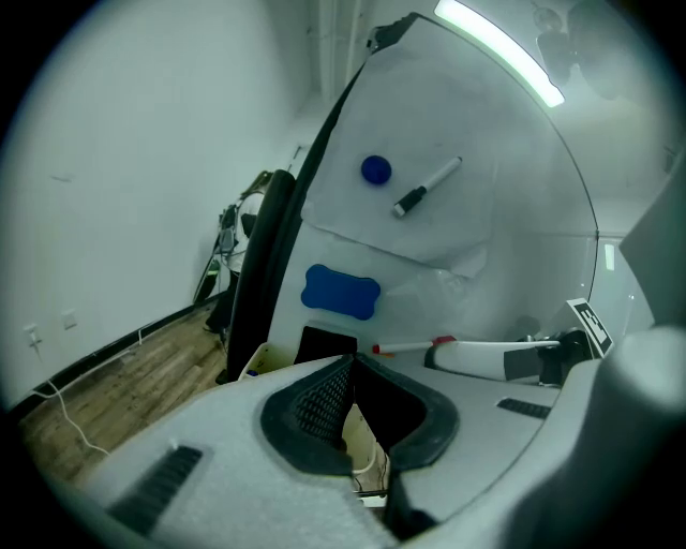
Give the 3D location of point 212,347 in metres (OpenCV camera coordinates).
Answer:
(-1.251, 0.691, 1.193)

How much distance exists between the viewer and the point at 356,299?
14.8cm

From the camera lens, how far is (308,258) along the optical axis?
0.15 meters

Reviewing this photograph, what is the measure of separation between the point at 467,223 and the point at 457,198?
0.03m

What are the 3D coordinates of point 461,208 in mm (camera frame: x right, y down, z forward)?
(131, -75, 154)

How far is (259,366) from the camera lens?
146 millimetres

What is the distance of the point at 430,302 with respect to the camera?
0.17 metres

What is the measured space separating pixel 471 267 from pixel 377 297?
11.6 cm

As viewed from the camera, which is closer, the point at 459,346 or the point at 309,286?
the point at 459,346

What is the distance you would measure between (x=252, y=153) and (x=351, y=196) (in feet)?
6.71

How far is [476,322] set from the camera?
0.594ft

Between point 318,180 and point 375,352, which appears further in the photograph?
point 375,352

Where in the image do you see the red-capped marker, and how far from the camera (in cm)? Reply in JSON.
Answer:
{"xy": [413, 347], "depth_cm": 17.0}

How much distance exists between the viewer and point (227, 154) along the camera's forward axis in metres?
1.09

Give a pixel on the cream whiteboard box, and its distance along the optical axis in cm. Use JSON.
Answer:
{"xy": [256, 361], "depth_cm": 14.1}

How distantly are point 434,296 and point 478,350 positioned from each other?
0.09 metres

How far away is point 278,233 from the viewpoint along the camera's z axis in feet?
0.46

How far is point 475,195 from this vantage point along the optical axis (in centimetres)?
15.3

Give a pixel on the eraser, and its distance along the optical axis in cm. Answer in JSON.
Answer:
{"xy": [342, 292], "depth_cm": 14.6}

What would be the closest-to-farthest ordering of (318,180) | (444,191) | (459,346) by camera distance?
(459,346), (318,180), (444,191)
